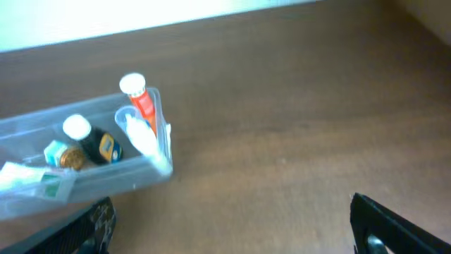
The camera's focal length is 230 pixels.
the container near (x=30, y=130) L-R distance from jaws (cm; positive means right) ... -32.1
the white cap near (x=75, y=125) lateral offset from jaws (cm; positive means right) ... -20.8
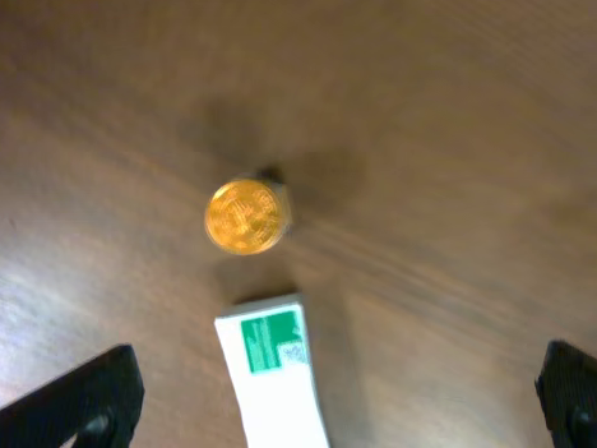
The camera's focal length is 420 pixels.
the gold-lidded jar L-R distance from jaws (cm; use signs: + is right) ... -5.0
